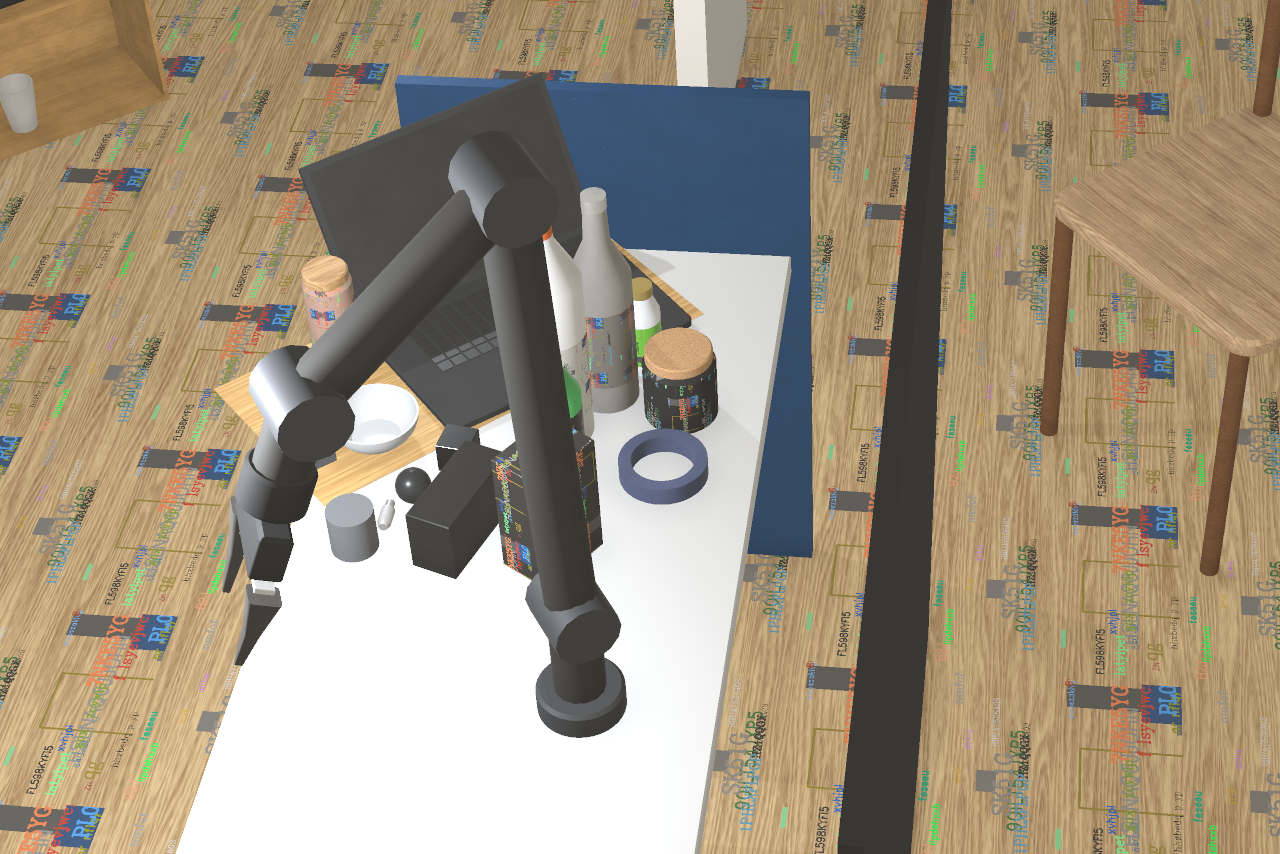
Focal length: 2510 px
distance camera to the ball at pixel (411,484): 10 feet
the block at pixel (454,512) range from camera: 9 feet
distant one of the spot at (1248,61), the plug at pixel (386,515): The spot at (1248,61)
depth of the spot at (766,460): 12 feet
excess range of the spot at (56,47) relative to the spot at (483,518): 7 feet
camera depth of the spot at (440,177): 10 feet
